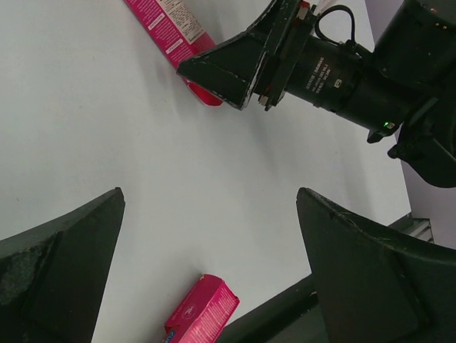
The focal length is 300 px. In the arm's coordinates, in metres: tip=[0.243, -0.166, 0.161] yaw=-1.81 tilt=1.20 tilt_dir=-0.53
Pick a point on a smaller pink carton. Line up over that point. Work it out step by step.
Smaller pink carton: at (200, 317)
Going straight down, the gripper lands at: (107, 211)
Offset right in the picture ≈ 0.081 m
Offset up in the picture ≈ -0.096 m
Picture right, in the arm's axes = (cos(yaw), sin(yaw)) = (cos(-1.81), sin(-1.81)) = (-0.237, -0.972)
Picture up, in the arm's axes = (-sin(yaw), cos(yaw)) = (0.972, -0.237)
Move = offset right × picture right + offset up × picture up = 0.081 × (-0.237, -0.972) + (-0.096) × (0.972, -0.237) = (-0.113, -0.056) m
Goal = tip + move = (0.243, -0.166) + (-0.113, -0.056) = (0.130, -0.222) m
Distance to move = √((-0.113)² + (-0.056)²) = 0.126 m
Lined up before moving (within 0.02 m)? 0.126 ≥ 0.02, so no
